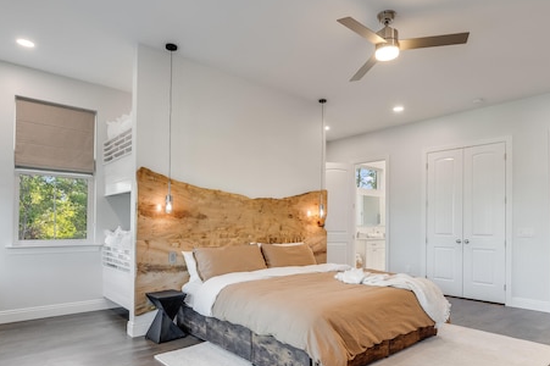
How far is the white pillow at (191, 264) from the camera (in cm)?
389.3
